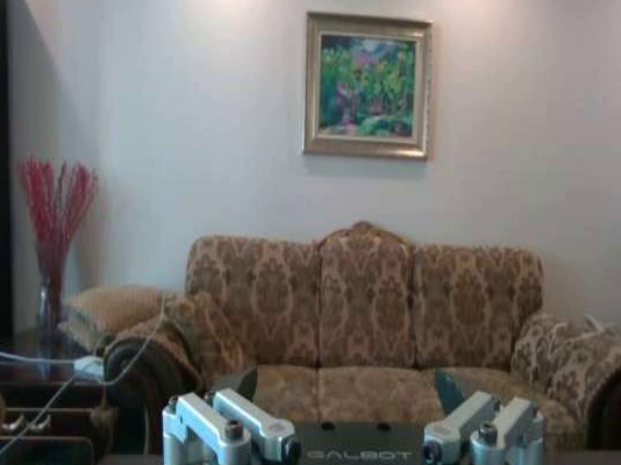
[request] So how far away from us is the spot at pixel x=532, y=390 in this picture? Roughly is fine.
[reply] roughly 1.7 m
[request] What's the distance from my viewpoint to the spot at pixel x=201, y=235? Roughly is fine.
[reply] roughly 2.4 m
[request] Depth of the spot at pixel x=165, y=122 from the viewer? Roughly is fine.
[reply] roughly 2.4 m
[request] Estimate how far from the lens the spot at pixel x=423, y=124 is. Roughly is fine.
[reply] roughly 2.4 m
